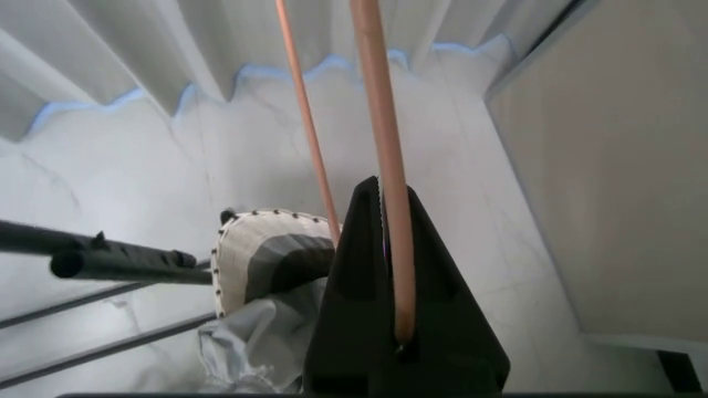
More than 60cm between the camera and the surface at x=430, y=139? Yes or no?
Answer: Yes
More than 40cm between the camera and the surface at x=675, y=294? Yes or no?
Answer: Yes
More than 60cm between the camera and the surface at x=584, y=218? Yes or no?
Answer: Yes
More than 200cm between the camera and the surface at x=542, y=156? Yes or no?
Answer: No
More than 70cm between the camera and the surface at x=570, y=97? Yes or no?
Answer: Yes
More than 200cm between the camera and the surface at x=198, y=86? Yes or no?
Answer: No
